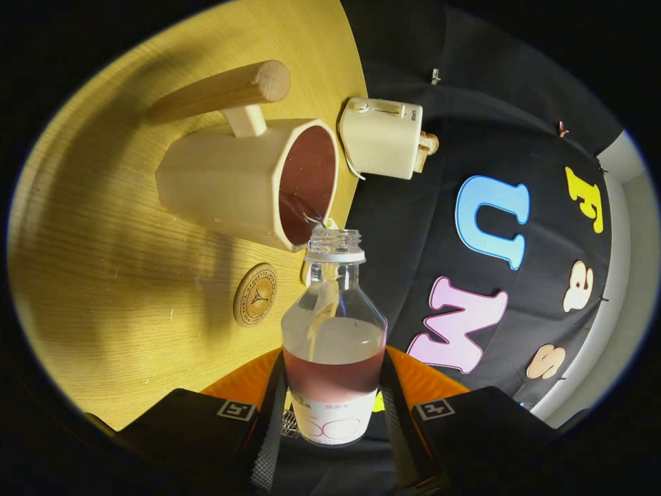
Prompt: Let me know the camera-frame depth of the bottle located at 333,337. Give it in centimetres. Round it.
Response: That's 10 centimetres.

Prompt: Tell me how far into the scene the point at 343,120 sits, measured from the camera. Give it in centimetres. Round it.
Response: Close to 35 centimetres.

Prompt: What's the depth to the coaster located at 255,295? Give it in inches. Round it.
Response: Roughly 10 inches.

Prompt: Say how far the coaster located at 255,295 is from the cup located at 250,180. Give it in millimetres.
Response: 195 millimetres

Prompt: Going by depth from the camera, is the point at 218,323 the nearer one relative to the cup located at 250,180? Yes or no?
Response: no

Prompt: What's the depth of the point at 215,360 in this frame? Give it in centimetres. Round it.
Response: Looks like 20 centimetres.

